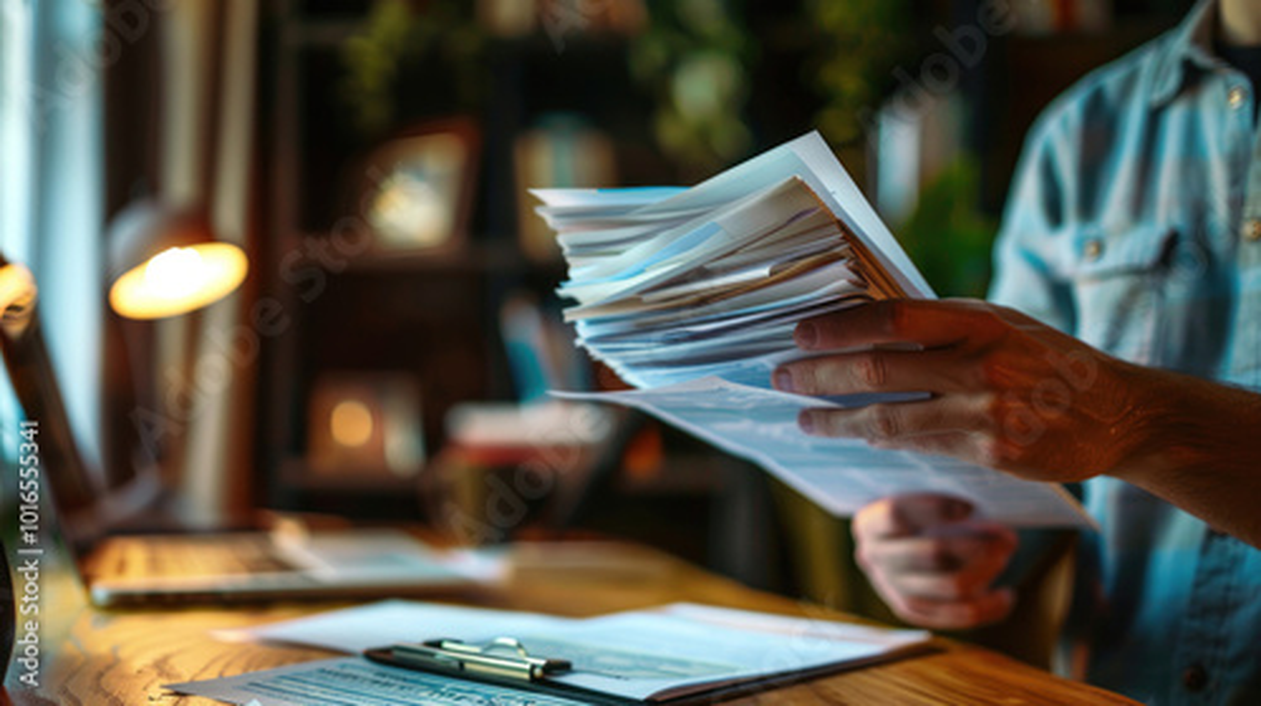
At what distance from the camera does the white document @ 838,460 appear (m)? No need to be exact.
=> approx. 0.87 m
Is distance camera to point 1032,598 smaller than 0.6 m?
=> no
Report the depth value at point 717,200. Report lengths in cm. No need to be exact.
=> approx. 74 cm
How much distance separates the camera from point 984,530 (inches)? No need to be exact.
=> approx. 37 in
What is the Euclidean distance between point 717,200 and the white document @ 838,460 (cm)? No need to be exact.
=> approx. 20 cm
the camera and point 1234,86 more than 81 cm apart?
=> yes
